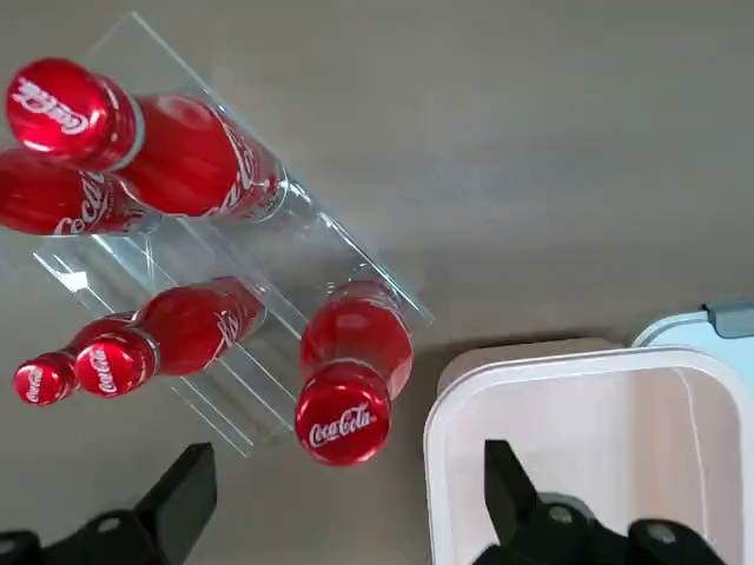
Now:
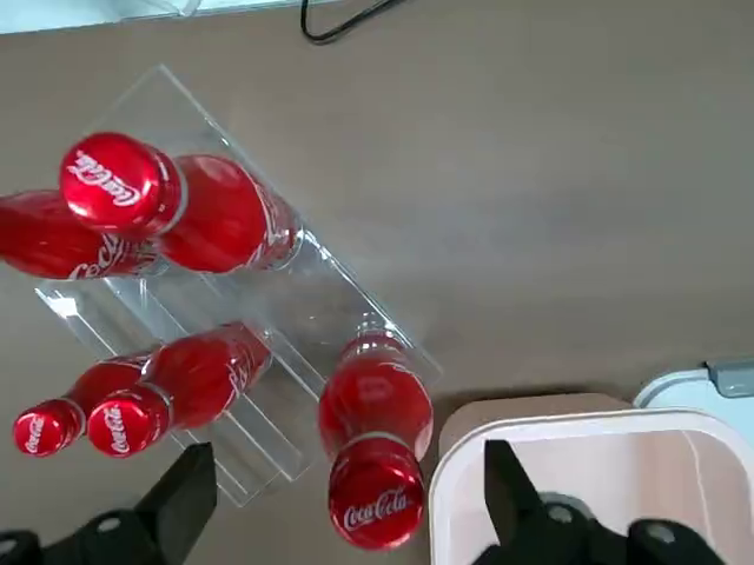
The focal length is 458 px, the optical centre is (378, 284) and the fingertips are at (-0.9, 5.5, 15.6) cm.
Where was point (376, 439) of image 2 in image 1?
[344, 364]
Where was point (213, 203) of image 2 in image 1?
[175, 139]
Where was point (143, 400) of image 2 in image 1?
[127, 343]
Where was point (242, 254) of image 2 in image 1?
[214, 196]
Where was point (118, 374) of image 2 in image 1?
[109, 324]
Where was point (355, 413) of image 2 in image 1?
[328, 345]
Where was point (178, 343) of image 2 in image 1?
[167, 292]
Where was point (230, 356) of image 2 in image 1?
[219, 305]
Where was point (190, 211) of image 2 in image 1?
[148, 146]
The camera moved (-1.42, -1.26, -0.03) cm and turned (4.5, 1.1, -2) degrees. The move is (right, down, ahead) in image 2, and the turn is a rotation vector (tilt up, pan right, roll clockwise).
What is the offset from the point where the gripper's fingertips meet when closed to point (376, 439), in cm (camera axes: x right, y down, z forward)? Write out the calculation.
Match in image 1: (344, 364)
Lens distortion: small
Corrected for the turn = (344, 364) rotated by (-4.5, -1.1, 2) degrees = (331, 400)
Disparity in x = 331 - 376 = -45 px
Pixels from centre = 331 - 378 = -47 px
Depth = (focal length × move right - pixels from centre × move ahead) / disparity = (458 × (-1.42) - (-47) × (-0.03)) / (-45) = (-650.36 - 1.41) / (-45) = -651.77 / (-45) = 14.5 cm
Right of the camera = (x - centre x) × depth / focal length = (376 - 378) × 14.5 / 458 = -0.1 cm
Down from the camera = (y - centre y) × depth / focal length = (439 - 284) × 14.5 / 458 = 4.9 cm
Offset = (right, down, depth) - fingertips = (-0.1, 4.9, 14.5) - (-0.9, 5.5, 15.6) = (0.8, -0.6, -1.1) cm
Between the fingers? yes
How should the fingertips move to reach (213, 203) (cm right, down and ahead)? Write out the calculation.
Match in image 1: (175, 139)
Lens distortion: small
Corrected for the turn = (175, 139) rotated by (-4.5, -1.1, 2) degrees = (174, 170)
Disparity in x = 174 - 213 = -39 px
Pixels from centre = 174 - 378 = -204 px
Depth = (focal length × move right - pixels from centre × move ahead) / disparity = (458 × (-1.42) - (-204) × (-0.03)) / (-39) = (-650.36 - 6.12) / (-39) = -656.48 / (-39) = 16.8 cm
Right of the camera = (x - centre x) × depth / focal length = (213 - 378) × 16.8 / 458 = -6.1 cm
Down from the camera = (y - centre y) × depth / focal length = (203 - 284) × 16.8 / 458 = -3.0 cm
Offset = (right, down, depth) - fingertips = (-6.1, -3.0, 16.8) - (-0.9, 5.5, 15.6) = (-5.2, -8.5, 1.2) cm
Between the fingers? no
